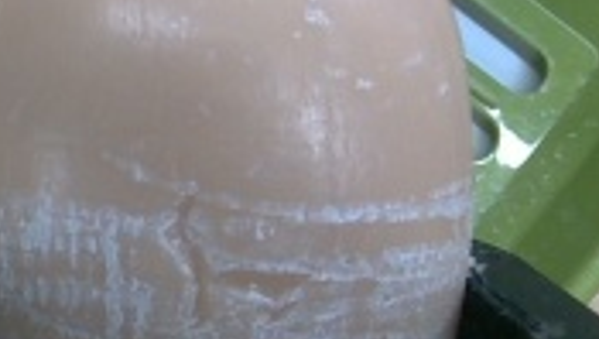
Tell me the distance from the camera to pixel (x=532, y=124).
181 mm
What is the true 3D distance from pixel (x=494, y=1) to pixel (x=35, y=83)?
133 mm
Tell me: pixel (x=580, y=190) or pixel (x=282, y=166), which is nearer the camera?
pixel (x=282, y=166)
